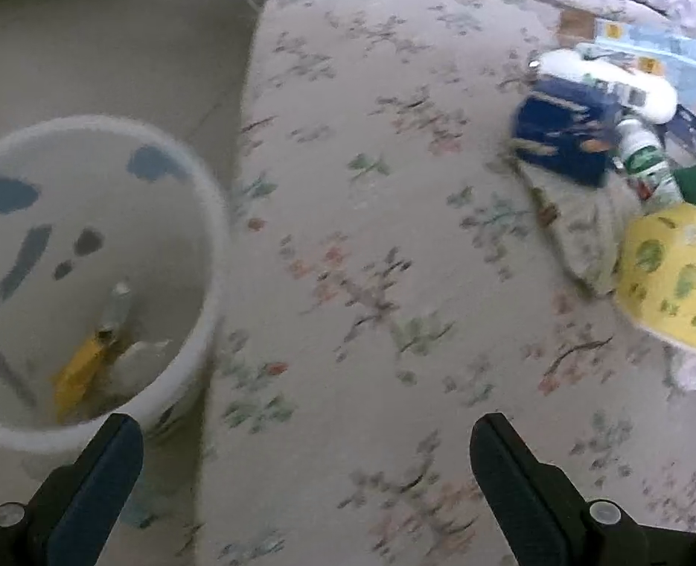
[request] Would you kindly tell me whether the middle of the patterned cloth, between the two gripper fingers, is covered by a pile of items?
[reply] No, that part of the cloth is clear.
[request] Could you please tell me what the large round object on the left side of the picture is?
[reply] A whitish bin
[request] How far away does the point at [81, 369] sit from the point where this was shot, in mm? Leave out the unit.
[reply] 232
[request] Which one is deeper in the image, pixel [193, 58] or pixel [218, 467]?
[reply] pixel [193, 58]
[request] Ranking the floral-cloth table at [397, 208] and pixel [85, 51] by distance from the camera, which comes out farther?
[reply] pixel [85, 51]
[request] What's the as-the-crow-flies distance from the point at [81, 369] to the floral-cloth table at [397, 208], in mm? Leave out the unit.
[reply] 199
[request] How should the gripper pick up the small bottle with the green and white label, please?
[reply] Please grip it gently around its sides and lift it slowly so that the items around it aren't knocked over.
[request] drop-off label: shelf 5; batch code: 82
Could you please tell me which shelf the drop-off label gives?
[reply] The drop-off label gives shelf 5.
